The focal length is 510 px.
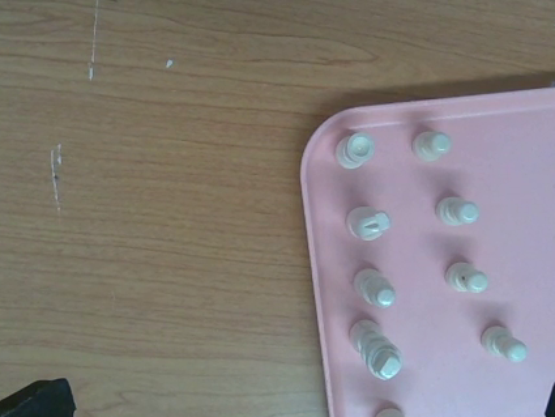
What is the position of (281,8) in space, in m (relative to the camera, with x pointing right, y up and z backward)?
(0.002, 0.105, -0.272)

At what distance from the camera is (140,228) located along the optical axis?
271mm

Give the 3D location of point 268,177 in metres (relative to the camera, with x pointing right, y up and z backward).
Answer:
(-0.005, 0.016, -0.272)

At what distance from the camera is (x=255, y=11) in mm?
271

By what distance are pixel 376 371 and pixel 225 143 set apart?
5.41 inches

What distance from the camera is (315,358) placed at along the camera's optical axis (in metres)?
0.273

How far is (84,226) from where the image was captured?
0.271 metres

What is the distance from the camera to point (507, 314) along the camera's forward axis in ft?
0.895

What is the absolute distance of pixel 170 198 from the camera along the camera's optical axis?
0.272 metres

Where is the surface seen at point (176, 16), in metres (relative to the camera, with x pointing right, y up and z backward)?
(-0.052, 0.099, -0.271)

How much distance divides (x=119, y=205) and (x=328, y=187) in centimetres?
11.0

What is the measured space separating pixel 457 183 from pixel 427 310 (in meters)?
0.071

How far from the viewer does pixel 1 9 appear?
26.9cm

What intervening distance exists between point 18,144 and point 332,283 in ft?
0.581

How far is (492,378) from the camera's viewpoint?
27.3cm

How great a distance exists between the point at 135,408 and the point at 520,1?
0.991 ft

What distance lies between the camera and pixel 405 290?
0.891ft

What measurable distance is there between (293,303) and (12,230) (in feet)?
0.494
